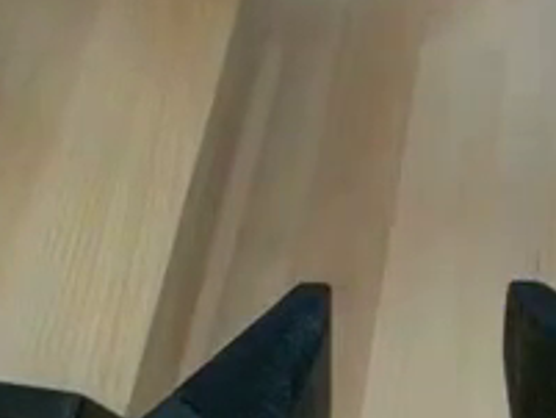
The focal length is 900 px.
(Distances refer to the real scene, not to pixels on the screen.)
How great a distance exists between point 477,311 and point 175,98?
183 millimetres

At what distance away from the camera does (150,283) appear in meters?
0.309

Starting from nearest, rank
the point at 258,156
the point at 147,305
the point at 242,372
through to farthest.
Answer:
the point at 242,372 → the point at 147,305 → the point at 258,156

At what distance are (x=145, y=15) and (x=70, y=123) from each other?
2.18 inches

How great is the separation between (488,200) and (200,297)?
0.514 feet

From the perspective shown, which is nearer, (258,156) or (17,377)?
(17,377)

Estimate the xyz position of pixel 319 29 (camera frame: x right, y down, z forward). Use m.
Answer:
(0.026, -0.108, 0.534)

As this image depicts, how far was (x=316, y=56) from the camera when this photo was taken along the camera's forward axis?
0.525 meters

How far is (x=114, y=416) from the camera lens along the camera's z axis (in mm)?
284

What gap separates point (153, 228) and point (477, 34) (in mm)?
262

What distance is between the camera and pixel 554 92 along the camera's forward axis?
1.539 feet

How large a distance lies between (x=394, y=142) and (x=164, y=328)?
0.214 meters

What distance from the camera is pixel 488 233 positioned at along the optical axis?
443 millimetres

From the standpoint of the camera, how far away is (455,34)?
504 millimetres

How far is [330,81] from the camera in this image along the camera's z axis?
51.3cm

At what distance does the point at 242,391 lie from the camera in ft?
0.249

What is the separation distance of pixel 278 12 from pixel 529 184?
195 mm

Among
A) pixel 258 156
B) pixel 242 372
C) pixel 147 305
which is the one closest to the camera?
pixel 242 372

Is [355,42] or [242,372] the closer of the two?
[242,372]

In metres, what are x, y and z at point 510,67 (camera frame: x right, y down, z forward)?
(0.129, -0.078, 0.484)

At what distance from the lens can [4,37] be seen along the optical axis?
38.3 cm

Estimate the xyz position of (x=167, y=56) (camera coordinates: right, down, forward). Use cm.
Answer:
(-4.3, -6.0, 35.4)

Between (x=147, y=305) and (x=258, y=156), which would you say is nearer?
(x=147, y=305)
